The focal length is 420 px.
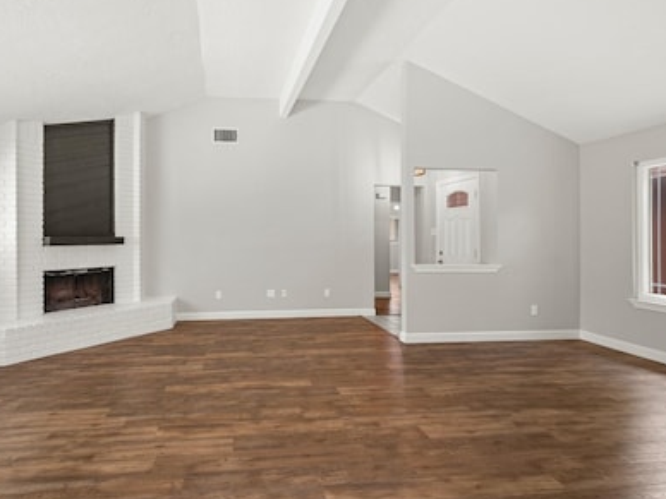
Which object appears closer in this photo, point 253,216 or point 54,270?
point 54,270

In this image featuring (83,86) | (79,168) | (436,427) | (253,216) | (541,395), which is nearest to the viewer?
(436,427)

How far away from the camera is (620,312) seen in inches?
204

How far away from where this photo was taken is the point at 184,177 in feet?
19.9

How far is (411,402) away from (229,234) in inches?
155

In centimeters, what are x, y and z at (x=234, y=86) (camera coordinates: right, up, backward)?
(-144, 231, -584)

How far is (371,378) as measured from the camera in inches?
149

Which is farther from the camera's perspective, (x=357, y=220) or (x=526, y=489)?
(x=357, y=220)

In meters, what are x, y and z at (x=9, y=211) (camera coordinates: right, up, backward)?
(-3.51, 0.41, -4.10)

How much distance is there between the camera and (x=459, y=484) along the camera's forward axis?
2.19 metres

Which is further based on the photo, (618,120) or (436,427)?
(618,120)

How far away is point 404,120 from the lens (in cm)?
510

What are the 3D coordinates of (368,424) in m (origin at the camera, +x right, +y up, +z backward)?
(0.21, -1.16, -2.82)

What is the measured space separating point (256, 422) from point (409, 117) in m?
3.82

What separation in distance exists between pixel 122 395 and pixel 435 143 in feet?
14.0

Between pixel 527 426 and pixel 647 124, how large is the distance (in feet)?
11.8

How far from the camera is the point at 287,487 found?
2043 millimetres

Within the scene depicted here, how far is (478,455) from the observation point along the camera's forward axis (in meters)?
2.50

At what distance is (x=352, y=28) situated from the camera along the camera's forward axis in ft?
13.7

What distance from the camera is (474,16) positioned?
13.2 feet

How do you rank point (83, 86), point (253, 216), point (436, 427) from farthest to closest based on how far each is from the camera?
point (253, 216) → point (83, 86) → point (436, 427)

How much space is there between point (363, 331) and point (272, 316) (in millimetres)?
1542

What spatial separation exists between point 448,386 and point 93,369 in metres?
3.25
